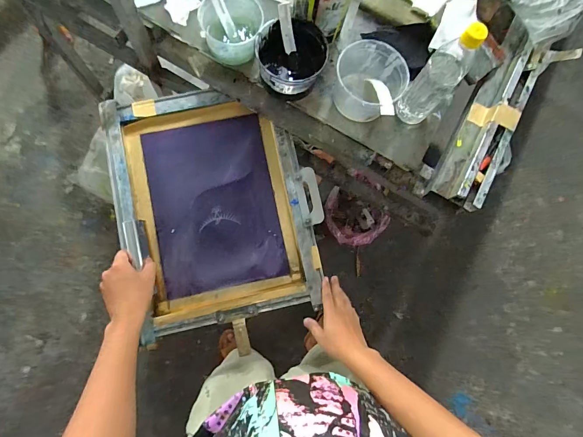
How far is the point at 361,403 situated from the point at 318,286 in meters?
0.316

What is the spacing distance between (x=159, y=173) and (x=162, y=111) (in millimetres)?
138

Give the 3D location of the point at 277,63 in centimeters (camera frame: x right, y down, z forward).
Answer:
(-2.9, -32.1, 68.3)

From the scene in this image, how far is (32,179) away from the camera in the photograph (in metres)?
1.387

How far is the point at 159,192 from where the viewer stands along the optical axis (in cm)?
73.6

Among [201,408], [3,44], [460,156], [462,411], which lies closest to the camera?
[201,408]

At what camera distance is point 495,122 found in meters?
0.664

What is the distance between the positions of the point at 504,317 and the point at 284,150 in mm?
1363

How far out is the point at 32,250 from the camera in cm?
135.9

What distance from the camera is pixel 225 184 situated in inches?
29.37

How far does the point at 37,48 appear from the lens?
1.504m

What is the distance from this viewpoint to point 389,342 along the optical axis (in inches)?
55.49

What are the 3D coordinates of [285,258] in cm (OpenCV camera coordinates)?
(-1.3, 8.9, 72.6)

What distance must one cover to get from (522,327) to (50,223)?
2101 millimetres

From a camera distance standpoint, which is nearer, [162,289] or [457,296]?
[162,289]

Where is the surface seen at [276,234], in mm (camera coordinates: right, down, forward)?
(-33, 35, 730)

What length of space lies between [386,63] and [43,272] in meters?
1.488

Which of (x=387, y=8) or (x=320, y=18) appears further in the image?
(x=387, y=8)

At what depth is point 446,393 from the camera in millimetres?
1340

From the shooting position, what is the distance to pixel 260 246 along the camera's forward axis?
726mm

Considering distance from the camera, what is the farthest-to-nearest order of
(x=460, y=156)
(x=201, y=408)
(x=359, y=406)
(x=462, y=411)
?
(x=462, y=411) → (x=460, y=156) → (x=201, y=408) → (x=359, y=406)

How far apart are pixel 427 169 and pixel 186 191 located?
1.721ft

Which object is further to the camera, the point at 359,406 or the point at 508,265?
the point at 508,265
